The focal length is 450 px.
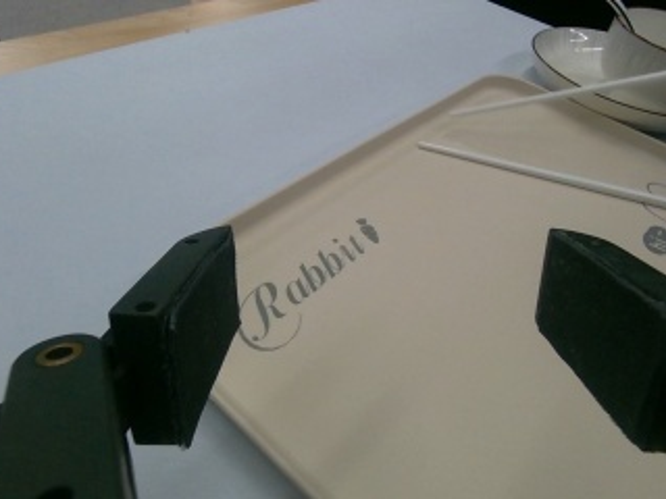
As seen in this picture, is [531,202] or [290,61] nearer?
[531,202]

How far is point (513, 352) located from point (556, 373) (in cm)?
2.1

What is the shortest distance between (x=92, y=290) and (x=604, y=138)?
388 millimetres

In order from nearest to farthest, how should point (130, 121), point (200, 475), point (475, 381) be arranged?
1. point (200, 475)
2. point (475, 381)
3. point (130, 121)

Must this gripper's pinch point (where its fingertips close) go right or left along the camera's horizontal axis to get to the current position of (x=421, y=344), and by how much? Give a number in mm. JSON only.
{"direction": "right", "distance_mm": 29}

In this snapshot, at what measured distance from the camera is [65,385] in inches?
2.48

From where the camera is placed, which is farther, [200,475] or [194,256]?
[200,475]

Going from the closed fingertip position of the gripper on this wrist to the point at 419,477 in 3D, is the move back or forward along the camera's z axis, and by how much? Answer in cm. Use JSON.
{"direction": "forward", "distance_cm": 5.9}

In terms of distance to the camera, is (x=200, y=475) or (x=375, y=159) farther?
(x=375, y=159)

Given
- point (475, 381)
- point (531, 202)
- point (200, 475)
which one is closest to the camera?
point (200, 475)

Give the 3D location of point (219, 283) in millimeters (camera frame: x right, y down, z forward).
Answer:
(-23, 7, 92)

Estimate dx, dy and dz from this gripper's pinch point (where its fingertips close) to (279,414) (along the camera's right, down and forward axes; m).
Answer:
(-0.034, 0.064, 0.070)

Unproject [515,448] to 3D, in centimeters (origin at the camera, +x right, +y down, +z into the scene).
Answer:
(7.5, 8.2, 18.3)

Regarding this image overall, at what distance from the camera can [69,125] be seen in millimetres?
312

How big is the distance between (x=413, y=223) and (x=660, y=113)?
0.255m

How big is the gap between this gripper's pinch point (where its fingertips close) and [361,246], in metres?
0.140

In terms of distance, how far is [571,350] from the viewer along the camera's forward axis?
93 mm

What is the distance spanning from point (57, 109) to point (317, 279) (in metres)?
0.239

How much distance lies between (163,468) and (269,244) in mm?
117

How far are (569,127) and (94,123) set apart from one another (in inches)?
14.50

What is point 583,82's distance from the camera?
1.374 ft

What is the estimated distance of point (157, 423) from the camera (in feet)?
0.241

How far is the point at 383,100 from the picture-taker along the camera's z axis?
37.9 centimetres

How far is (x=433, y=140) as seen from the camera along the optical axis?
1.100 ft

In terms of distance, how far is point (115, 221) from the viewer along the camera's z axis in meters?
0.255

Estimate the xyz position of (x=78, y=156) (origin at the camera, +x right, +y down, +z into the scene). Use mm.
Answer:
(-162, -59, 290)

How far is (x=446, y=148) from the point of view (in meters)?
0.325
